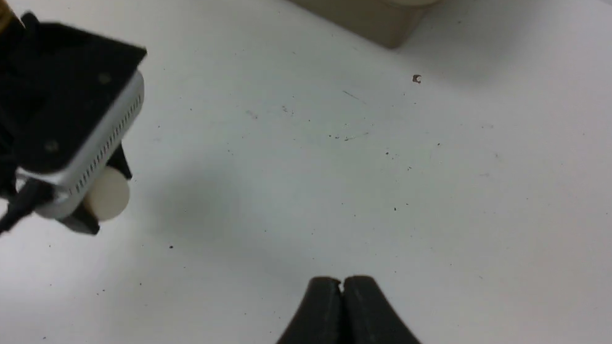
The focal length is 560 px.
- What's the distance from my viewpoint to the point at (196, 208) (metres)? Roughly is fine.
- The depth is 0.45 metres.
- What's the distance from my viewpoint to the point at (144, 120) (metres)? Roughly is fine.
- The depth is 0.49 metres.
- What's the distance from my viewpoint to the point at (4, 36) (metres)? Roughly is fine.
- The depth is 0.27 metres.
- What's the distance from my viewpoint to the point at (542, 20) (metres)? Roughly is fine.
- The depth is 0.56 metres.
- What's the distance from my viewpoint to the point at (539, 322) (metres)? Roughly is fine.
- The depth is 0.41 metres.
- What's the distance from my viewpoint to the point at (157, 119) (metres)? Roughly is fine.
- The depth is 0.49 metres.
